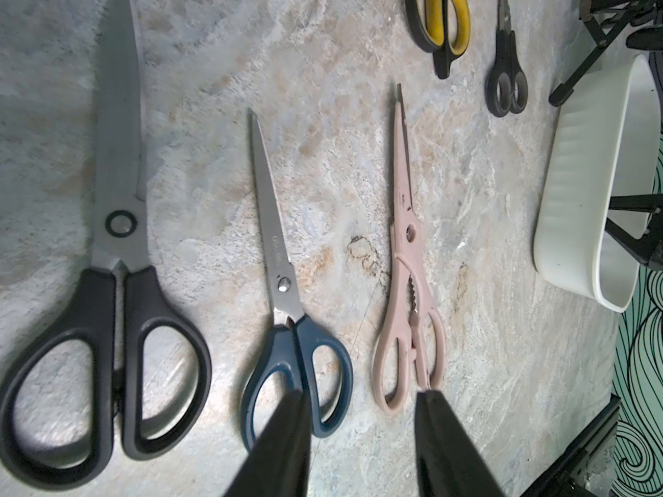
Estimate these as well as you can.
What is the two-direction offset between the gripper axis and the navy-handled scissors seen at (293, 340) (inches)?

left 1.4, down 2.0

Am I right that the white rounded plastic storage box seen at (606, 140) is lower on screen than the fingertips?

No

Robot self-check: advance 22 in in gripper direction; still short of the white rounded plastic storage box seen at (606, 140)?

No

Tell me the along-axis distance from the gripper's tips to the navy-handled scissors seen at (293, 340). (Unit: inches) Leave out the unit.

2.8

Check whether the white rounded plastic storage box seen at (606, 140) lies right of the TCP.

Yes

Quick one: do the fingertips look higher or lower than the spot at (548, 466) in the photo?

Higher

